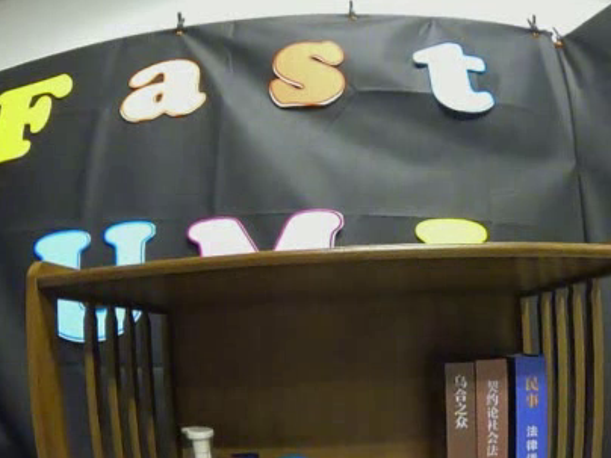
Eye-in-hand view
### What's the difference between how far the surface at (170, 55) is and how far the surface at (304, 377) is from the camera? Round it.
69 cm

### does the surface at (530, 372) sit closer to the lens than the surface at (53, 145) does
yes

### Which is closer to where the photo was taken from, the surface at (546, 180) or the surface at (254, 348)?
the surface at (254, 348)

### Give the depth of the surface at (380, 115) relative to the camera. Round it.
122 cm

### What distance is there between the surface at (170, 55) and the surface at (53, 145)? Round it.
45 cm

